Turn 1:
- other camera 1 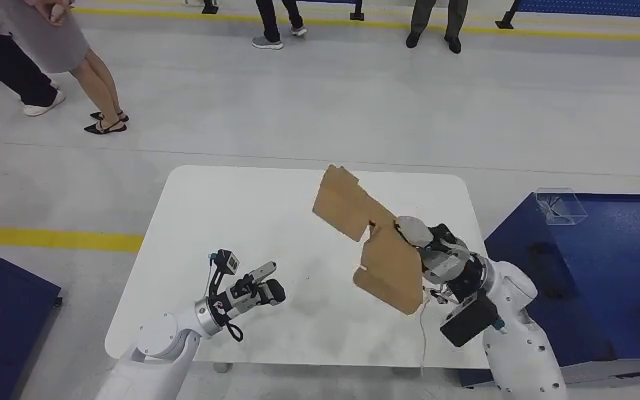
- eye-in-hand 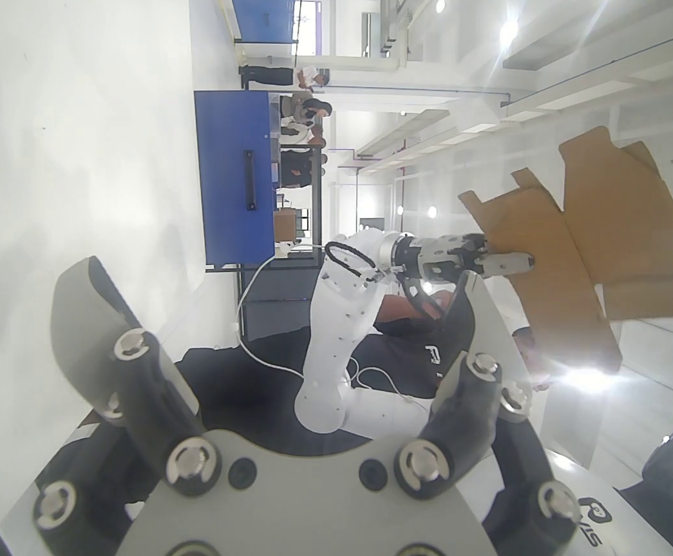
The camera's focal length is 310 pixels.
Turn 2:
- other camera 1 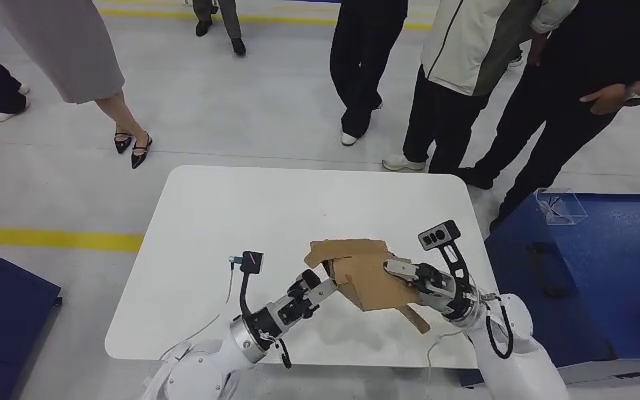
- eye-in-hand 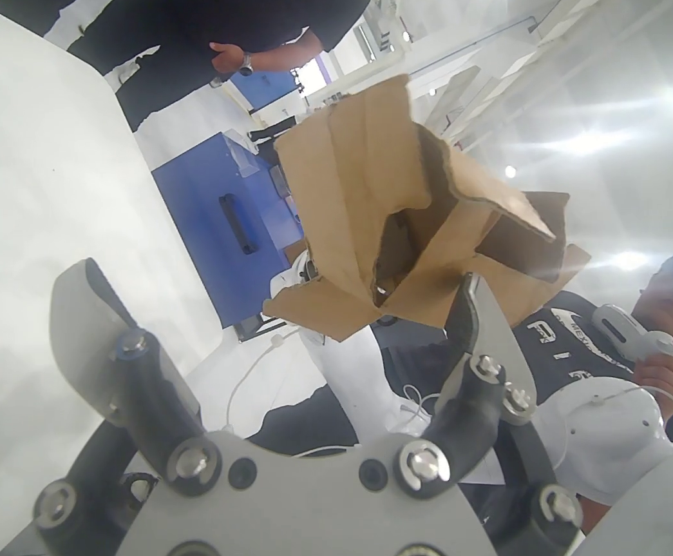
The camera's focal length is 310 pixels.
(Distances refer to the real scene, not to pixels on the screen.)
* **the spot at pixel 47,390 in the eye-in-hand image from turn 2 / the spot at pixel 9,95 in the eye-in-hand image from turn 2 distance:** 37cm
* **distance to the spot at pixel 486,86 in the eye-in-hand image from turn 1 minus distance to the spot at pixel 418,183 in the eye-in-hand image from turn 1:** -232cm
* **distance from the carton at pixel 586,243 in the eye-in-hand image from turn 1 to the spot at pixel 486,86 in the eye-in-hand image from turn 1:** 619cm
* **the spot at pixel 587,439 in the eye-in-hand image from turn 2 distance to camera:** 36cm
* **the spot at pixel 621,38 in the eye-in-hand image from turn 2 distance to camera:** 365cm
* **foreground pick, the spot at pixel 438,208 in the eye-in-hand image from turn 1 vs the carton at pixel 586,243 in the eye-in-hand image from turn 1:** the carton at pixel 586,243 in the eye-in-hand image from turn 1
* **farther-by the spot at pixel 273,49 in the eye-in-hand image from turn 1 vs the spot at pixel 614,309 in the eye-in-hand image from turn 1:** 421cm
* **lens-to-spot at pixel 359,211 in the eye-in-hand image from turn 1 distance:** 757cm
